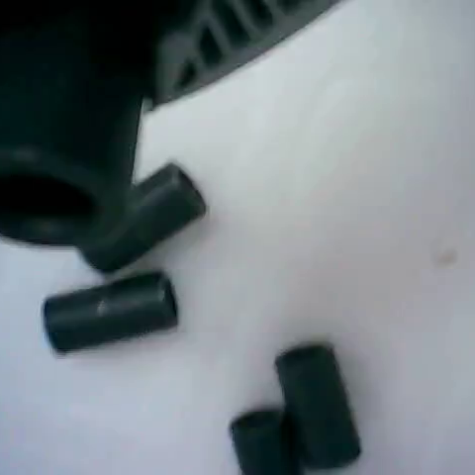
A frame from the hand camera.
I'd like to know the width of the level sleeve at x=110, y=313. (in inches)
About 1.3 inches across.

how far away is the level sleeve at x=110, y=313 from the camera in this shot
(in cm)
It's roughly 25.2 centimeters from the lens.

